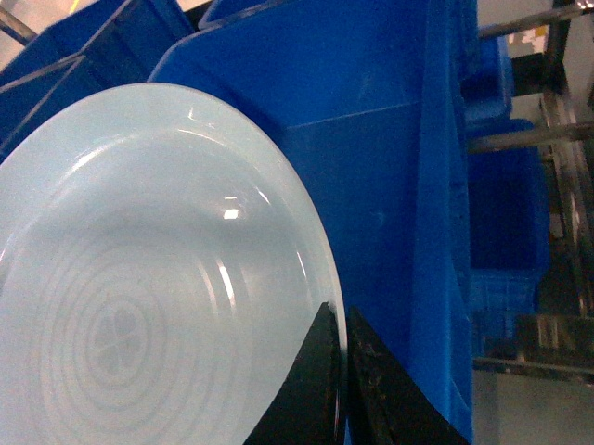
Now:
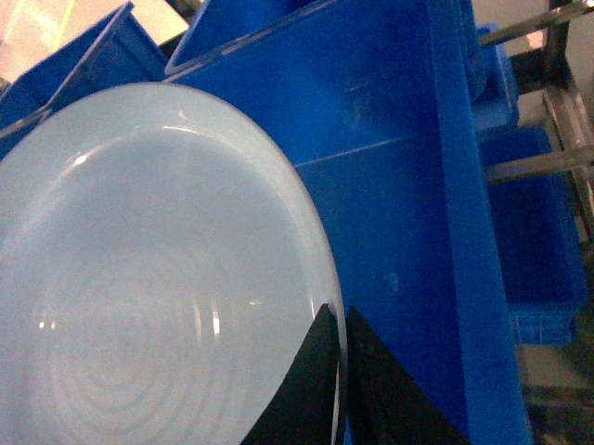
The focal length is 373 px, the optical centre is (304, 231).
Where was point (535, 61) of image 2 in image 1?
[535, 65]
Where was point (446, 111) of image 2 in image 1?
[430, 57]
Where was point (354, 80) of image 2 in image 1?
[364, 47]
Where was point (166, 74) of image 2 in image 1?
[201, 29]
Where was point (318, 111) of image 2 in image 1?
[331, 73]
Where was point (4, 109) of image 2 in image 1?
[30, 57]
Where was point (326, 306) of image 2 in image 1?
on the gripper
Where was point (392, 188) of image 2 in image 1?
[387, 145]
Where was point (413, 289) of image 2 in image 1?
[395, 224]
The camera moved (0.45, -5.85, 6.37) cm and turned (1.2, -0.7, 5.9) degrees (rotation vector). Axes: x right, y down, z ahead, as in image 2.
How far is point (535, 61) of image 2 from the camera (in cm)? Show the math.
Same point in image 1: (535, 65)
Lens distortion: small
With the camera's turn undone = (535, 65) rotated by (-1.2, 0.7, -5.9) degrees = (521, 50)
Parallax in x = 521 − 535 = -14 px
Pixels from centre = 521 − 304 = 217 px
Depth = (focal length × move right − pixels from centre × move ahead) ÷ parallax = (373 × 0.45 − 217 × 6.37) ÷ (-14) = (167.85 − 1382.29) ÷ (-14) = -1214.44 ÷ (-14) = 86.7 cm
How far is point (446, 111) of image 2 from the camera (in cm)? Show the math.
Same point in image 1: (430, 57)
Lens distortion: small
With the camera's turn undone = (430, 57) rotated by (-1.2, 0.7, -5.9) degrees = (416, 54)
Parallax in y = 54 − 111 = -57 px
Pixels from centre = 54 − 231 = -177 px
Depth = (focal length × move down − pixels from centre × move ahead) ÷ parallax = (373 × (-5.85) − (-177) × 6.37) ÷ (-57) = (-2182.05 − (-1127.49)) ÷ (-57) = -1054.56 ÷ (-57) = 18.5 cm
